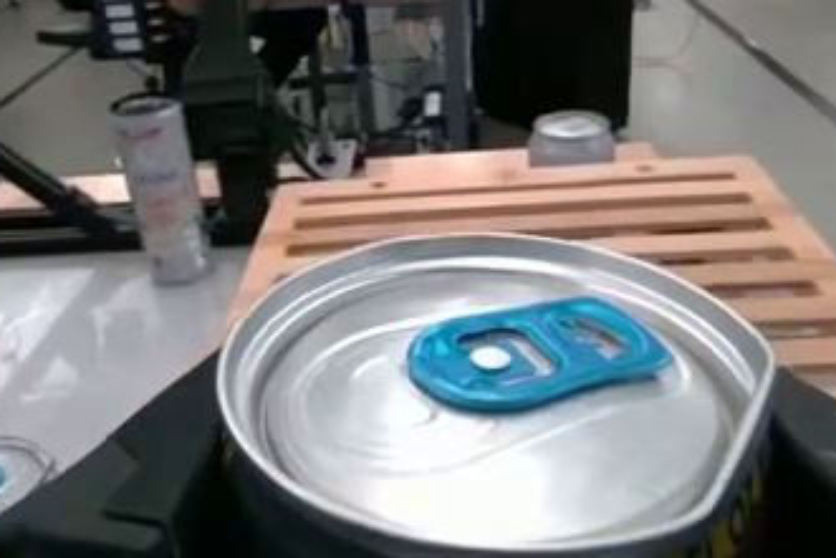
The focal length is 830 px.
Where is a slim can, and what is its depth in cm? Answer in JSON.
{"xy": [150, 122], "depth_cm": 58.9}
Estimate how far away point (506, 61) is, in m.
2.220
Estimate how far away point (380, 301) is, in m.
0.092
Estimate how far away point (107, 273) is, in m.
0.693
